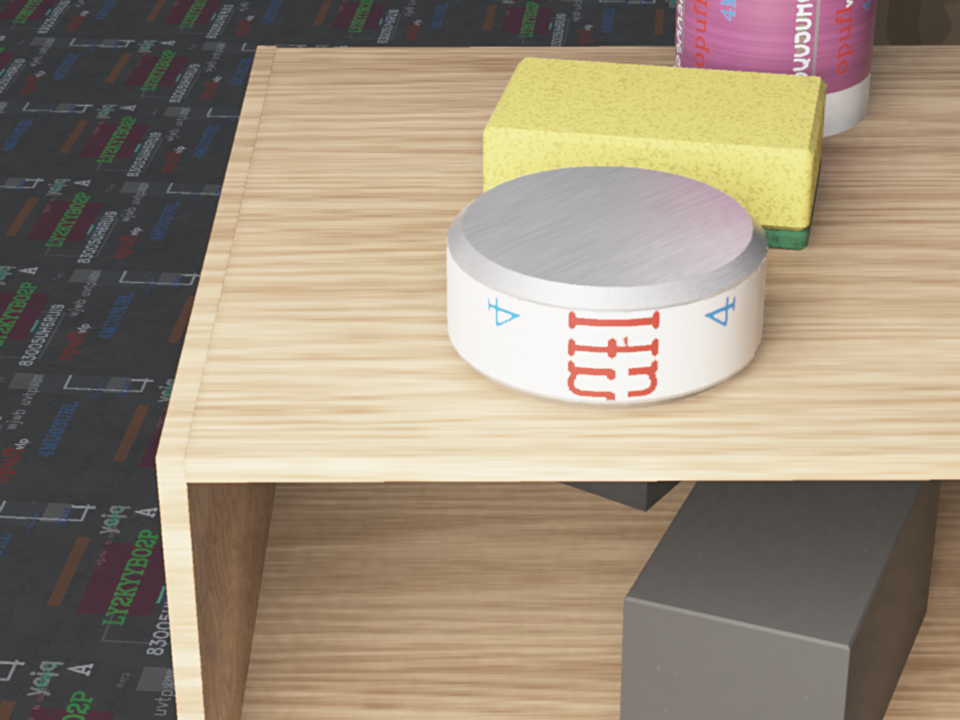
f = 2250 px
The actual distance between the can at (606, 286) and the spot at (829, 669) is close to thirteen centimetres.
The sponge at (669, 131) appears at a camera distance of sixty-six centimetres.
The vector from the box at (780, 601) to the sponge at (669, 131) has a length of fourteen centimetres.
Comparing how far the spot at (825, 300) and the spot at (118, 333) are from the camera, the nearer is the spot at (825, 300).
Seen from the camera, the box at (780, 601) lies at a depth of sixty-two centimetres.
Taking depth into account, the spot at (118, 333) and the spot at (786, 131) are two hundred eighty-three centimetres apart.
